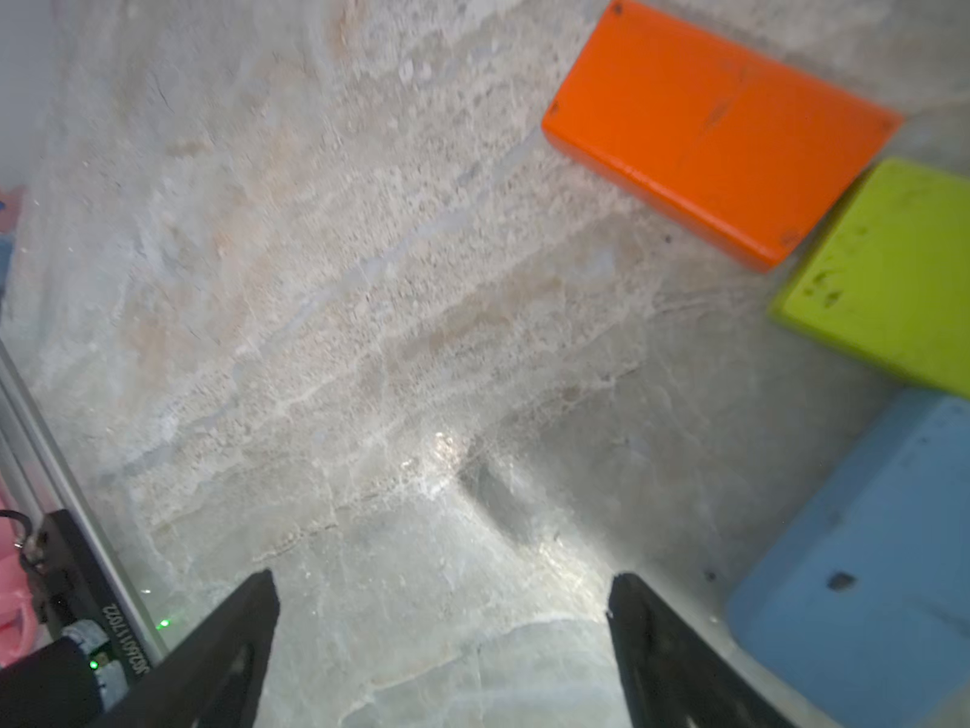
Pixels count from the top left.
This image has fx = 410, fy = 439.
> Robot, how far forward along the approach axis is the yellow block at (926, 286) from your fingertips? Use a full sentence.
Ignoring sideways offset, the yellow block at (926, 286) is ahead of the fingertips along the gripper's pointing direction by 1.0 centimeters.
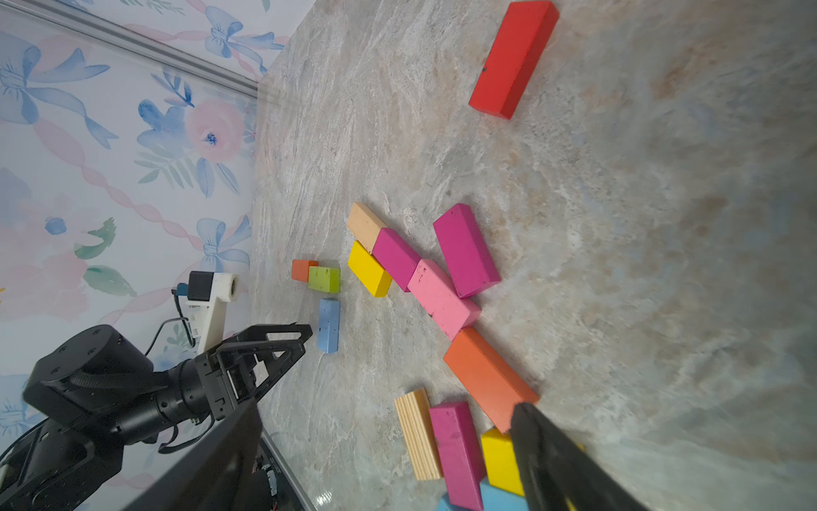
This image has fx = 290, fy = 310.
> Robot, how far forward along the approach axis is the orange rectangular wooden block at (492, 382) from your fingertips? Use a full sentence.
Ignoring sideways offset, the orange rectangular wooden block at (492, 382) is ahead of the fingertips along the gripper's pointing direction by 7.2 centimeters.
